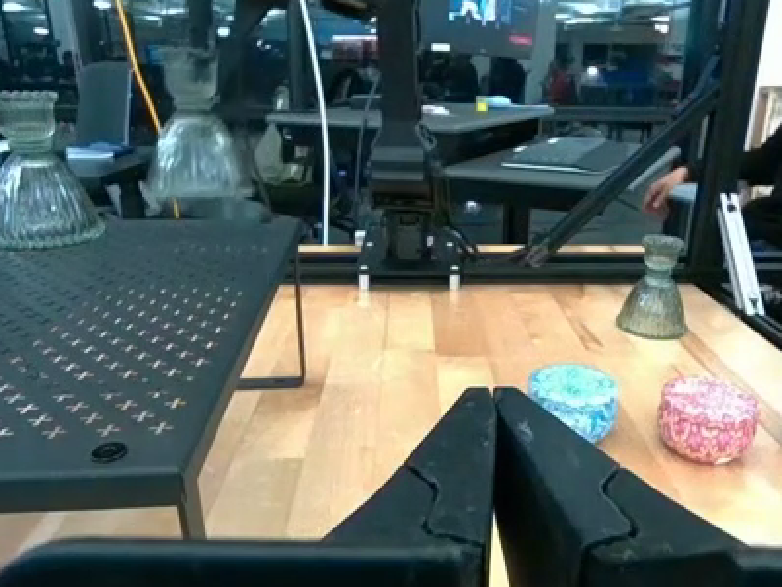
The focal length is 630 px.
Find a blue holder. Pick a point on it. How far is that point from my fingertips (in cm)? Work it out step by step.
Where the fingertips would meet: pixel (487, 415), depth: about 11.0 cm
Blue holder: pixel (572, 389), depth: about 43.6 cm
Ahead = object depth - fingertip depth = 43.6 - 11.0 = 32.6 cm
Right of the fingertips: about 8.9 cm
Down from the fingertips: about 3.9 cm
Distance = sqrt(ahead^2 + right^2 + down^2) = sqrt(32.6^2 + 8.9^2 + 3.9^2) = 34.0 cm
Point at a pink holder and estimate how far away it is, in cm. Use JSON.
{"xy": [706, 412], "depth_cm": 41.3}
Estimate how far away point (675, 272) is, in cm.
78.1
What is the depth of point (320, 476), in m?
0.403
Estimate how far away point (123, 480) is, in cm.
17.2
